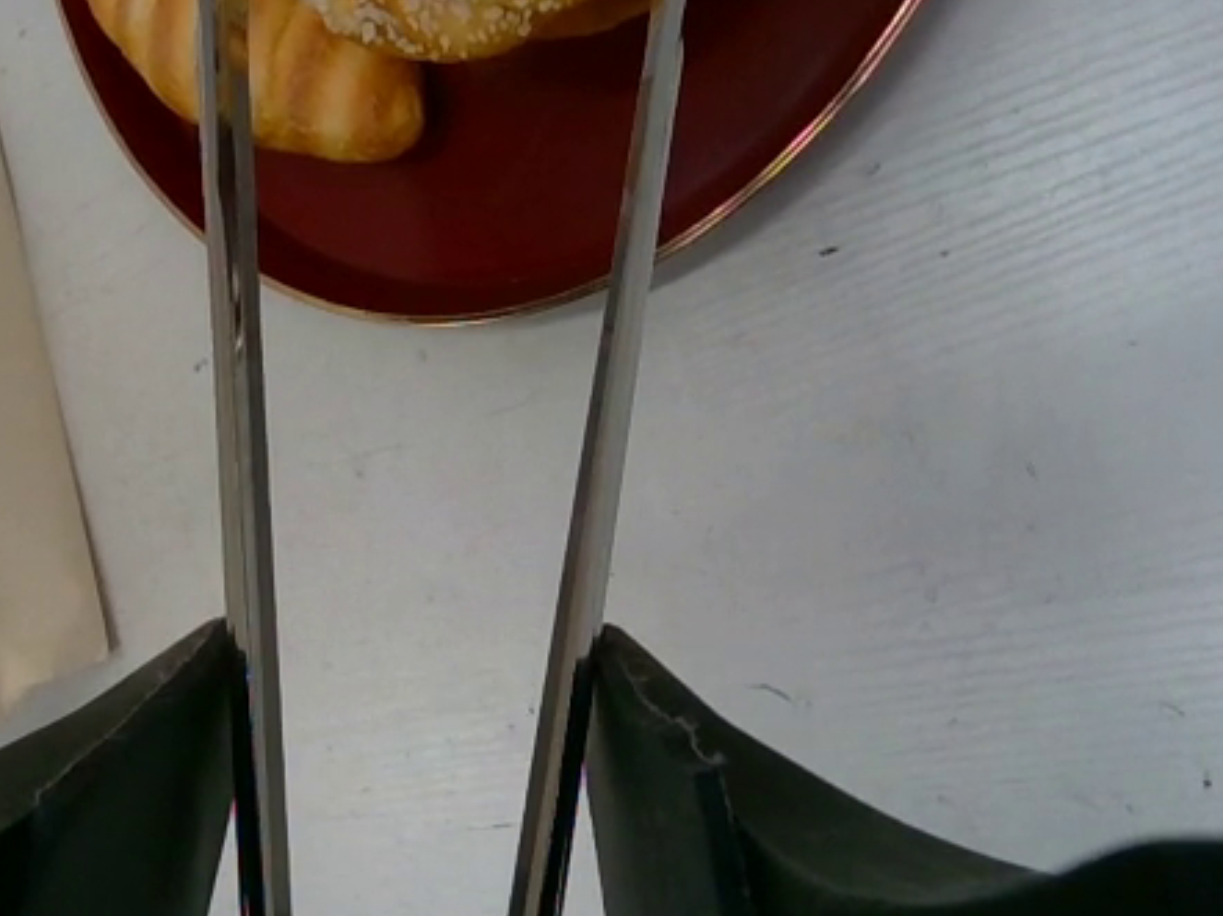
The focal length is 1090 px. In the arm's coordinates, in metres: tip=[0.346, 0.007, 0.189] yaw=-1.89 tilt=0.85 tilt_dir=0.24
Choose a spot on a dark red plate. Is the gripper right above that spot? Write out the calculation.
Dark red plate: at (493, 217)
Spot straight below the gripper: (772, 479)
Offset right in the picture ≈ -0.085 m
Offset up in the picture ≈ 0.071 m
Picture right, in the arm's axes = (cos(yaw), sin(yaw)) = (cos(-1.89), sin(-1.89)) = (-0.314, -0.949)
Picture up, in the arm's axes = (-sin(yaw), cos(yaw)) = (0.949, -0.314)
Move = offset right · picture right + offset up · picture up = -0.085 · (-0.314, -0.949) + 0.071 · (0.949, -0.314) = (0.094, 0.058) m
Goal = tip + move = (0.346, 0.007) + (0.094, 0.058) = (0.440, 0.065) m
Length of the move = √(0.094² + 0.058²) = 0.110 m
Lined up (within 0.02 m)? 0.110 ≥ 0.02, so no
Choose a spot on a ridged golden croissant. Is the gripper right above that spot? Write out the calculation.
Ridged golden croissant: at (333, 98)
Spot straight below the gripper: (772, 479)
Offset right in the picture ≈ -0.118 m
Offset up in the picture ≈ 0.102 m
Picture right, in the arm's axes = (cos(yaw), sin(yaw)) = (cos(-1.89), sin(-1.89)) = (-0.314, -0.949)
Picture up, in the arm's axes = (-sin(yaw), cos(yaw)) = (0.949, -0.314)
Move = offset right · picture right + offset up · picture up = -0.118 · (-0.314, -0.949) + 0.102 · (0.949, -0.314) = (0.134, 0.080) m
Goal = tip + move = (0.346, 0.007) + (0.134, 0.080) = (0.480, 0.087) m
Length of the move = √(0.134² + 0.080²) = 0.156 m
Lined up (within 0.02 m)? 0.156 ≥ 0.02, so no
